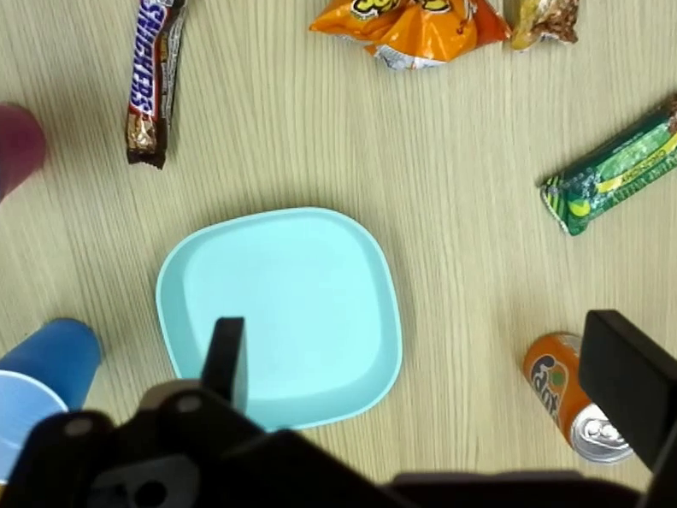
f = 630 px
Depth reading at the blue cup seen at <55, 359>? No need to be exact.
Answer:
436 mm
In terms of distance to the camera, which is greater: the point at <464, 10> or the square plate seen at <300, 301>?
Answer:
the square plate seen at <300, 301>
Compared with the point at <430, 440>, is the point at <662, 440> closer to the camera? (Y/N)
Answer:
Y
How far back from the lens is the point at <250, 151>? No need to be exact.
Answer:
479 mm
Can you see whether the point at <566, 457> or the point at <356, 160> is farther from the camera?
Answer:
the point at <566, 457>
